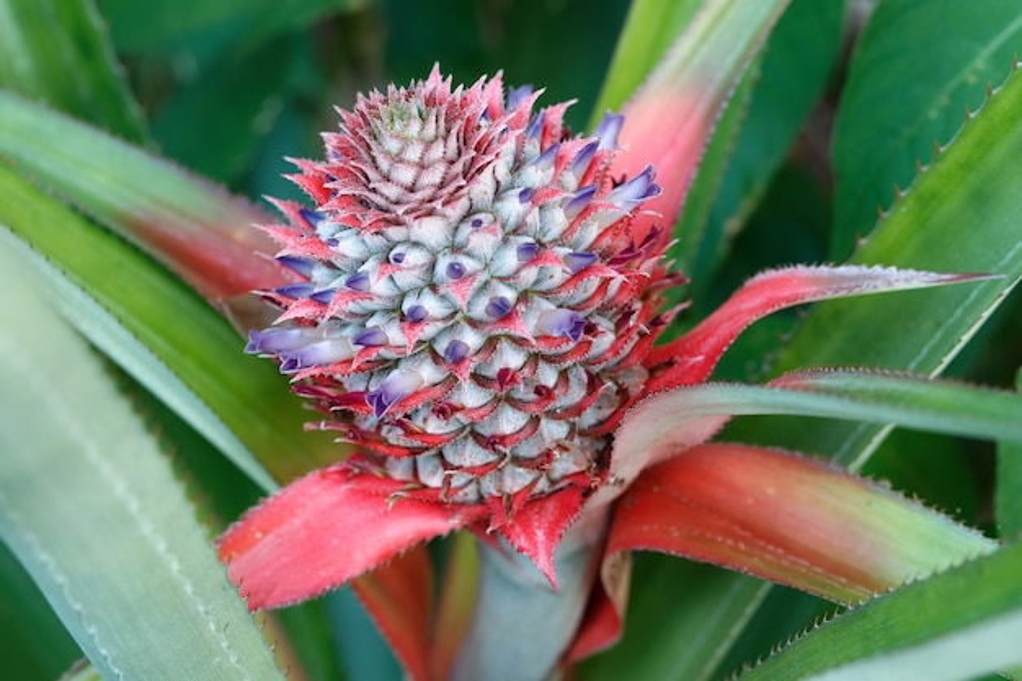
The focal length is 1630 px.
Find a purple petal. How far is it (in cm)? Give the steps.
Pixel: (315, 355)
Opposite edges: (281, 364), (350, 345)
Apparent span = sqrt((350 - 281)^2 + (364 - 345)^2) = 72 px
Real span: about 1.5 cm
Depth = focal length * real span / apparent span = 1630 * 1.5 / 72 = 34.0 cm
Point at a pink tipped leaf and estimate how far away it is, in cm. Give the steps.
Pixel: (787, 523)
Opposite edges: (624, 497), (993, 549)
Apparent span = sqrt((993 - 624)^2 + (549 - 497)^2) = 373 px
Real span: about 7.9 cm
Depth = focal length * real span / apparent span = 1630 * 7.9 / 373 = 34.5 cm
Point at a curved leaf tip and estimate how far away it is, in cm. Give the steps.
Pixel: (327, 534)
Opposite edges: (226, 560), (480, 508)
Apparent span = sqrt((480 - 226)^2 + (560 - 508)^2) = 259 px
Real span: about 5.6 cm
Depth = focal length * real span / apparent span = 1630 * 5.6 / 259 = 35.2 cm
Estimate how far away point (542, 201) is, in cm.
32.9
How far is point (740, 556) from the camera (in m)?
0.347
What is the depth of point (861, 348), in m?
0.370
